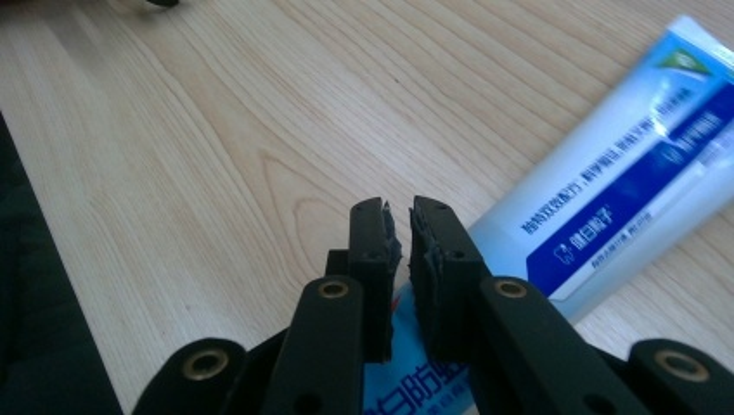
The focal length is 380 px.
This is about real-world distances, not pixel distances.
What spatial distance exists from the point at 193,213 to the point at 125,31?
0.449 ft

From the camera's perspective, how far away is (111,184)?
0.596 ft

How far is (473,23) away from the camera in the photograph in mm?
172

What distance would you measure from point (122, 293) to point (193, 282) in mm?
34

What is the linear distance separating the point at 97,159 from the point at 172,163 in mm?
45

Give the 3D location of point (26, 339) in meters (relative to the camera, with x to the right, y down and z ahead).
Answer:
(-0.145, 0.057, 0.160)

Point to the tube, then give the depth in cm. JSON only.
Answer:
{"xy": [624, 182], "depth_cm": 10.7}

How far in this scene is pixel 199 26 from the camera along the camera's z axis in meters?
0.209

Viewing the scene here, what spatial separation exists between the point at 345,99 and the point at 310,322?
0.128 metres

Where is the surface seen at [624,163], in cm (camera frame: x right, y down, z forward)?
(7.5, -1.3, 10.9)

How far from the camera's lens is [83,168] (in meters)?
0.189

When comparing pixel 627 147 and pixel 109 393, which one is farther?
pixel 109 393

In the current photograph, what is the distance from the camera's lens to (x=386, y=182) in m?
0.152

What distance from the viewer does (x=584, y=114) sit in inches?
5.73

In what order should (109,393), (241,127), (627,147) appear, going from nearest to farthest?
(627,147) → (109,393) → (241,127)

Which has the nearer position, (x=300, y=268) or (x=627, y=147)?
(x=627, y=147)

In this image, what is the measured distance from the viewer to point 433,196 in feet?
0.480

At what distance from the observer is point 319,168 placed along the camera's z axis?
161 millimetres
